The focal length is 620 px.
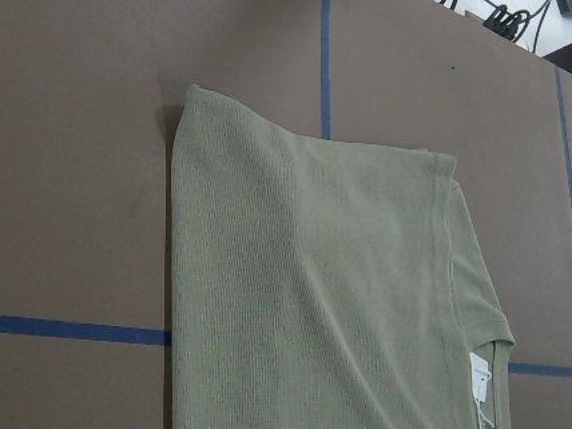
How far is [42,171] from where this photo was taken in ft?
1.29

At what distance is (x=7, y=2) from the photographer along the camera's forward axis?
40.8 cm

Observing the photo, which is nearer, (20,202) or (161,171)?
(20,202)

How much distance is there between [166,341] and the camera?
41.9 cm

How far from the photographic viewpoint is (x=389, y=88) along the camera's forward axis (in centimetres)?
62.7

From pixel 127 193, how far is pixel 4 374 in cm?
14.1

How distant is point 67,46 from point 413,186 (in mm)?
345

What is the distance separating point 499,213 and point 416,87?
16.6cm

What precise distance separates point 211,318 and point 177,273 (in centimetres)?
4.1

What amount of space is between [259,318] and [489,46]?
48.6 cm

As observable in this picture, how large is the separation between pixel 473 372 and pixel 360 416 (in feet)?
0.49

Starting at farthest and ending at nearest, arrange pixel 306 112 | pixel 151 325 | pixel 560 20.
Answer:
pixel 560 20 > pixel 306 112 > pixel 151 325

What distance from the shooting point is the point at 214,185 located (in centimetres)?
47.1

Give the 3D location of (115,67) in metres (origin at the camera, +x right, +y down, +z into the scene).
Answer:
(-0.124, -0.107, 0.445)

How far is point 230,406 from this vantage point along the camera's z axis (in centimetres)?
43.5

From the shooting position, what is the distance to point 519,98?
2.531ft

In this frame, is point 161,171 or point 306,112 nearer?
point 161,171

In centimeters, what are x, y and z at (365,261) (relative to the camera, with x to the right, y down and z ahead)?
(6.9, 4.1, 54.8)

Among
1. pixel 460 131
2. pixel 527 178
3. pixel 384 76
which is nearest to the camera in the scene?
pixel 384 76

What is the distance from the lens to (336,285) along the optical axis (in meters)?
0.52

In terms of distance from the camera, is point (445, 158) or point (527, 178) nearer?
point (445, 158)

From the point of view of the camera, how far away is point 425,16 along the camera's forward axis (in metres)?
0.69

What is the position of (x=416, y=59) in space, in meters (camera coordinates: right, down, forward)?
(0.138, -0.165, 0.665)
